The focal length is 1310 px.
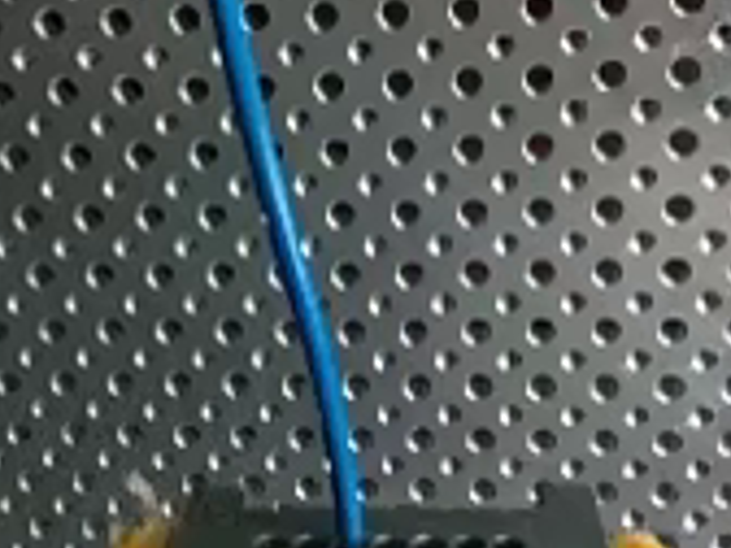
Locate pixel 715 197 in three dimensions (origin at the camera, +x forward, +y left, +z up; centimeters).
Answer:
(38.2, -10.1, 2.2)

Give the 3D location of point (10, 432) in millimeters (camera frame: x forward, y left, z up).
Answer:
(454, 124, -55)

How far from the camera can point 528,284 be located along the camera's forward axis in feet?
1.319

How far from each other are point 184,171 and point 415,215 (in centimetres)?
7.1

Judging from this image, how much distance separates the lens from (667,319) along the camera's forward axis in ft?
1.313

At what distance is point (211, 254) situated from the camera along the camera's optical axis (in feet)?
1.354

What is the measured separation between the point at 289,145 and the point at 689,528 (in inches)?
7.22

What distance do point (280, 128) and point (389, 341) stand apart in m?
0.076

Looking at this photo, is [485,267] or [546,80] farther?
[485,267]

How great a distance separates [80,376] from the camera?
1.441 ft

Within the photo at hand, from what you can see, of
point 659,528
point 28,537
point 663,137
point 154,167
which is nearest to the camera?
point 663,137

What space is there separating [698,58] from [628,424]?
0.119 metres

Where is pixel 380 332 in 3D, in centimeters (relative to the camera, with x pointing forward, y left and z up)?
(41.6, -0.5, -1.9)

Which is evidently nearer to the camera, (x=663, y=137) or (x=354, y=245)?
(x=663, y=137)

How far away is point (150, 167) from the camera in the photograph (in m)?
0.403

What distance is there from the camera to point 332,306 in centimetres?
41.4

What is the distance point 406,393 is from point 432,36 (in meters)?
0.116

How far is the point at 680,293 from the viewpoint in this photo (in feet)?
1.300

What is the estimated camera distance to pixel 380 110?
38.6 cm

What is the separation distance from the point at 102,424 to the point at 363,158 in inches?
5.29

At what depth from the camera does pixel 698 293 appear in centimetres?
39.6

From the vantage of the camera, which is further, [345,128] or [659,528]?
[659,528]

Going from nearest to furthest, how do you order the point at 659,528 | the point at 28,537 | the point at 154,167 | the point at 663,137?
the point at 663,137 → the point at 154,167 → the point at 659,528 → the point at 28,537
